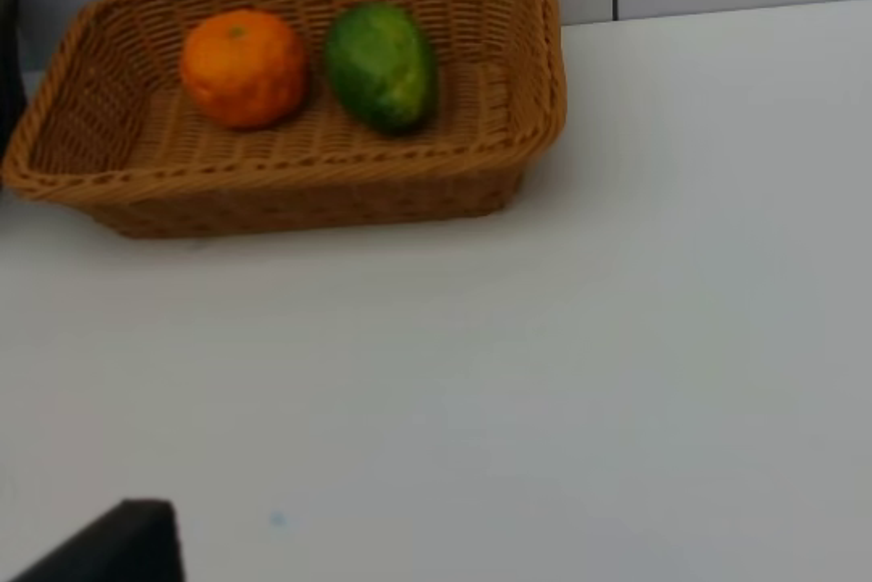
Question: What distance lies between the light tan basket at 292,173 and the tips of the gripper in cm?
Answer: 38 cm

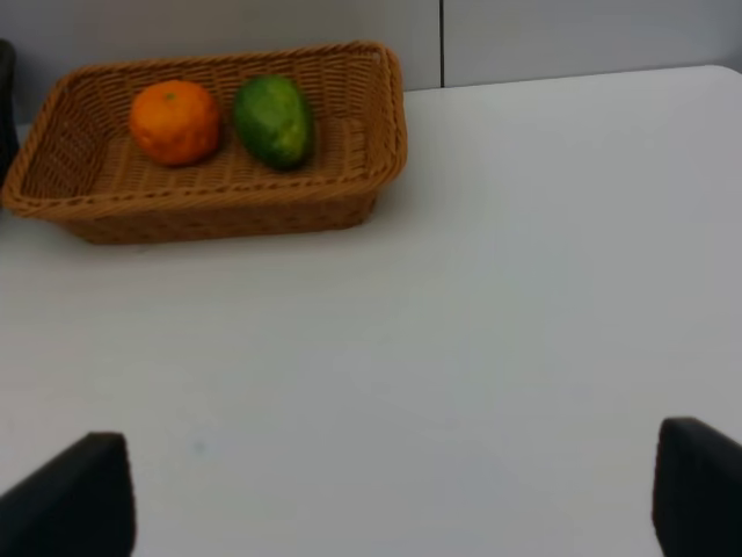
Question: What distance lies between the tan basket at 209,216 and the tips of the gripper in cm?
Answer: 41 cm

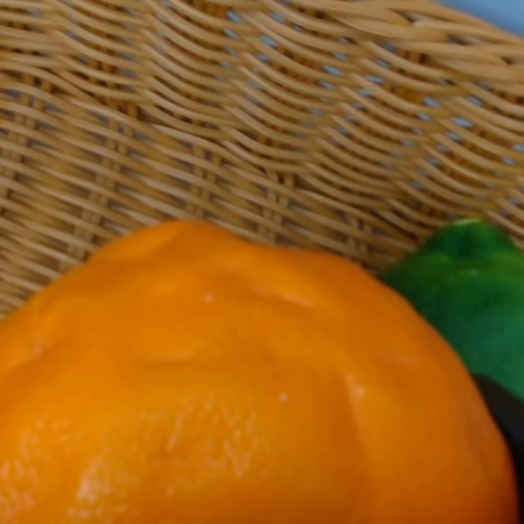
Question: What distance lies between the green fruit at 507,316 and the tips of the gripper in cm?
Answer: 7 cm

